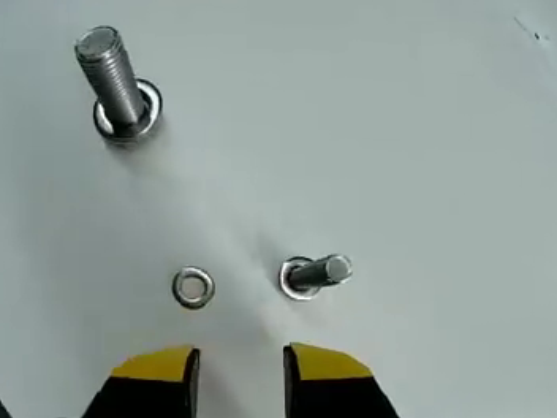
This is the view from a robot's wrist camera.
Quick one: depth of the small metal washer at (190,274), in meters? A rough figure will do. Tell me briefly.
Approximately 0.15 metres.
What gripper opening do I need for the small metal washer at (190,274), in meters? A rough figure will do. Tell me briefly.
I'd put it at 0.02 metres.
